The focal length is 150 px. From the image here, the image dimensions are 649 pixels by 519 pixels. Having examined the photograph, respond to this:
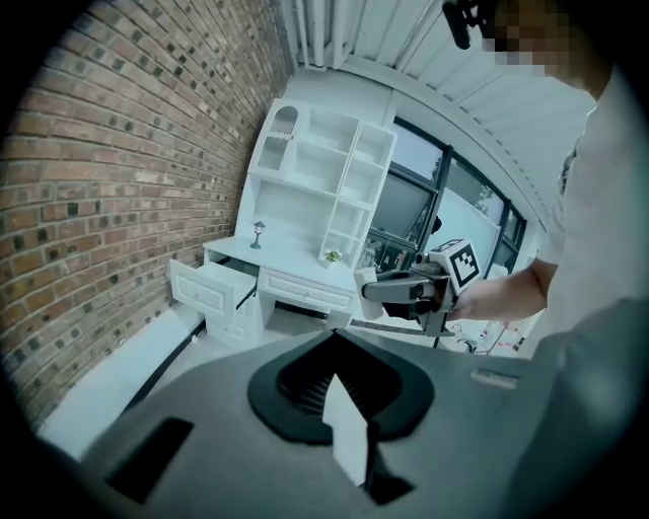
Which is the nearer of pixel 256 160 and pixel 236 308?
pixel 236 308

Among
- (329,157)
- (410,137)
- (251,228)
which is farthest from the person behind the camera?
(410,137)

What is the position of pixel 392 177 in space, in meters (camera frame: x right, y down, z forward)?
(0.792, -1.000, 1.685)

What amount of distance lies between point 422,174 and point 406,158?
1.012 ft

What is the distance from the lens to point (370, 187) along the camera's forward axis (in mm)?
1275

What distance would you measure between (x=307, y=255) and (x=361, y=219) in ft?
1.98

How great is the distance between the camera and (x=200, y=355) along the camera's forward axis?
2.564ft

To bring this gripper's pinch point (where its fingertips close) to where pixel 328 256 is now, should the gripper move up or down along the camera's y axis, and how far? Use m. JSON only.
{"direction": "up", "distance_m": 0.064}

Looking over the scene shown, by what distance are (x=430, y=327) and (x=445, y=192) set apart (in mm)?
2378

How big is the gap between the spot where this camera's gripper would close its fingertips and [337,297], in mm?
791

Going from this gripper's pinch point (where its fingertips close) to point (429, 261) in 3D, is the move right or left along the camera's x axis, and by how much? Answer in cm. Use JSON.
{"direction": "right", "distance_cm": 17.2}

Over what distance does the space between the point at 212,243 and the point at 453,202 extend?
2834 mm

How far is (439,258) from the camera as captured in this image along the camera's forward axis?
211 mm

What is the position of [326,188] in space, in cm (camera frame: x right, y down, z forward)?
(-2.5, -62.5, 128.1)

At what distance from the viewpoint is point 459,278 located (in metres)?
0.18

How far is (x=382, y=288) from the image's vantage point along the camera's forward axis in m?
0.23

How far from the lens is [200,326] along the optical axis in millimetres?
943

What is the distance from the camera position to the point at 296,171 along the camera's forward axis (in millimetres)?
1208

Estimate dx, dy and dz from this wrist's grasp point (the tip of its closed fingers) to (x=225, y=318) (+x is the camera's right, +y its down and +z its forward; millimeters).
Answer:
(-492, 230, 502)

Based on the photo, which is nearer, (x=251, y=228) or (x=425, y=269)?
(x=425, y=269)

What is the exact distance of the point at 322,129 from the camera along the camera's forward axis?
3.664 ft

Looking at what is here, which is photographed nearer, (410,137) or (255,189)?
(255,189)

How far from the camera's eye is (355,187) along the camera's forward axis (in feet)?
4.19

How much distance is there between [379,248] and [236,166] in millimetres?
1800

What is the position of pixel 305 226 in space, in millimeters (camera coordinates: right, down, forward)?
(-216, -300, 1402)

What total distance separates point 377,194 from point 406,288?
3.412 feet

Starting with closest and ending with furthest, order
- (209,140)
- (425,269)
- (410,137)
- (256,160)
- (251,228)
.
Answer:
(425,269), (209,140), (256,160), (251,228), (410,137)
